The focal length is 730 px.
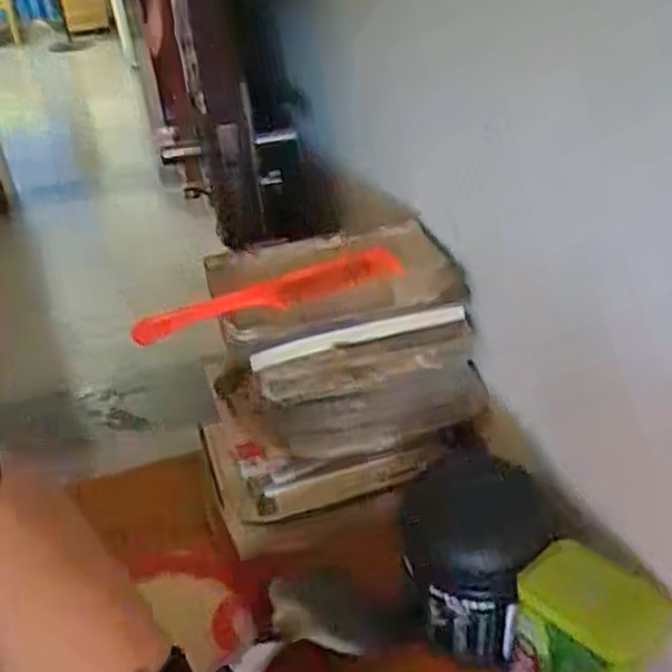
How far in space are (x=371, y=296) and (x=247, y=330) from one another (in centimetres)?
10.1

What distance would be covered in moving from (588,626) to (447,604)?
10.0 centimetres

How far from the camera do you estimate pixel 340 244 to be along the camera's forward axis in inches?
25.75

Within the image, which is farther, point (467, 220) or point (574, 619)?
point (467, 220)

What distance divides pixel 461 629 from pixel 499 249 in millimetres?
299

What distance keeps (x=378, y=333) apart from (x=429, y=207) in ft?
0.360

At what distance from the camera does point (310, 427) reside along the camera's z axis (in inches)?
24.20

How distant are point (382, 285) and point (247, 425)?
163mm

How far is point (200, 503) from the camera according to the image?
626mm

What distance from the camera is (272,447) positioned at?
2.030ft

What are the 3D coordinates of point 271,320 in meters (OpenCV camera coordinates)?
(-0.050, -0.012, 0.566)

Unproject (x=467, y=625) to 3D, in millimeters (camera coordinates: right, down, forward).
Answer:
(91, 200, 508)

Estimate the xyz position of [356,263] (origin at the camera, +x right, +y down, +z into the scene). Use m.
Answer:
(0.017, -0.061, 0.610)

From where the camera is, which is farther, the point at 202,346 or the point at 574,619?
the point at 202,346

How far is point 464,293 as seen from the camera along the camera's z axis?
23.27 inches

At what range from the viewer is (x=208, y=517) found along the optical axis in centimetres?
62.8

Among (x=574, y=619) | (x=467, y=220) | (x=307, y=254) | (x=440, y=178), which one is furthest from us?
(x=307, y=254)

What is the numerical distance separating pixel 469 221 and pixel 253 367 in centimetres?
21.0

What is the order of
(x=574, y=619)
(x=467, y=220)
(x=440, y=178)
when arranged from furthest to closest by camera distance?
(x=467, y=220) → (x=440, y=178) → (x=574, y=619)

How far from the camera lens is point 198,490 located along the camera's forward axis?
625mm

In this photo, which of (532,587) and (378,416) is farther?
(378,416)

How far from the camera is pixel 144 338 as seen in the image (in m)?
0.566

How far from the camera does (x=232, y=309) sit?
575 mm
